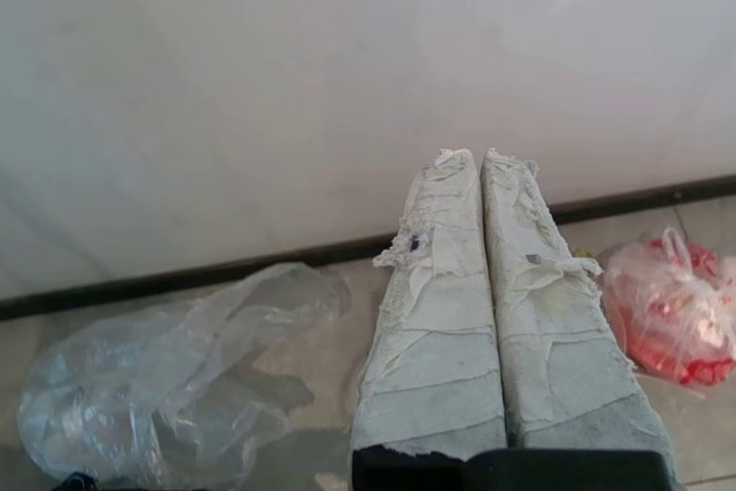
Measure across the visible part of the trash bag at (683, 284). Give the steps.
Real span ≈ 18.9 cm
Edges: (659, 234), (729, 376)
Span in pixels = √((729 - 659)² + (376 - 234)²) = 158 px
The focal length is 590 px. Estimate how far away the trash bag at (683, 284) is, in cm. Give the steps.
Depth = focal length · real span / span in pixels = 590 · 18.9 / 158 = 70.6 cm
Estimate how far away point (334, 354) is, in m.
0.796
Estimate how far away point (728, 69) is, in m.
0.640
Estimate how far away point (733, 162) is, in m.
0.822
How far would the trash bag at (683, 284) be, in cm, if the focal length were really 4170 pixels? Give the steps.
Depth = focal length · real span / span in pixels = 4170 · 18.9 / 158 = 498.8 cm
